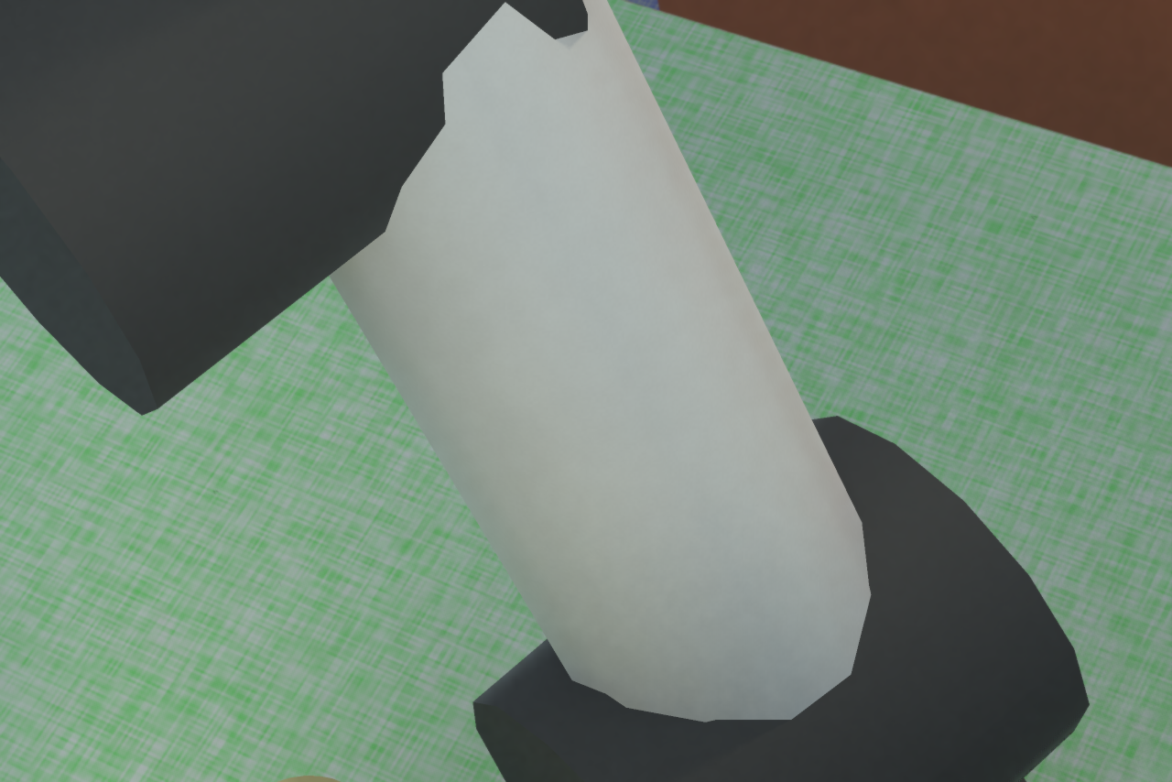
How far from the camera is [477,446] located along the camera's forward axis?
500mm

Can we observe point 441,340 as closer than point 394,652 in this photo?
Yes

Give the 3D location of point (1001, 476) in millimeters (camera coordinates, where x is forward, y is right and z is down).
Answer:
(751, 116, 24)

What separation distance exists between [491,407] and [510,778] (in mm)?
137

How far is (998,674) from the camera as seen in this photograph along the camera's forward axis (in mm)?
553

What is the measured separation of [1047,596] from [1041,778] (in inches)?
2.13

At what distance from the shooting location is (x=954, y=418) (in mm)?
764

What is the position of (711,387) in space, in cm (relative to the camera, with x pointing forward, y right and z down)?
(50.1, 2.3, -0.1)

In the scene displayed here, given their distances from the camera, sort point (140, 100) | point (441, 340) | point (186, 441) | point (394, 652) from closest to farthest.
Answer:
point (140, 100) → point (441, 340) → point (394, 652) → point (186, 441)

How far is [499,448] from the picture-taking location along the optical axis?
498 mm

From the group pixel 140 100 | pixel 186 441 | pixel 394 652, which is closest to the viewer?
pixel 140 100

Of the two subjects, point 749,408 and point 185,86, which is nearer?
point 185,86

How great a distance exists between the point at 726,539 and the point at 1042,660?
85 millimetres

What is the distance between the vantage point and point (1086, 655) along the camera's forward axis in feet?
2.353

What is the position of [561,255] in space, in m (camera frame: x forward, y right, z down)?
(0.473, -0.004, -0.024)

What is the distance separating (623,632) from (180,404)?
31.6 centimetres

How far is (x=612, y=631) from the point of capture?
0.525 m

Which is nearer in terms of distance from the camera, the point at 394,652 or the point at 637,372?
the point at 637,372

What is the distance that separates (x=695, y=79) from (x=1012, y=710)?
13.37 inches

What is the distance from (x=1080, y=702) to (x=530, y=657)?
11.7cm

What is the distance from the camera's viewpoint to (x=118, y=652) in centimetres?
76.4

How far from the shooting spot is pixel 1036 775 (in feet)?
2.298

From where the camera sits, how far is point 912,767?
1.793 ft
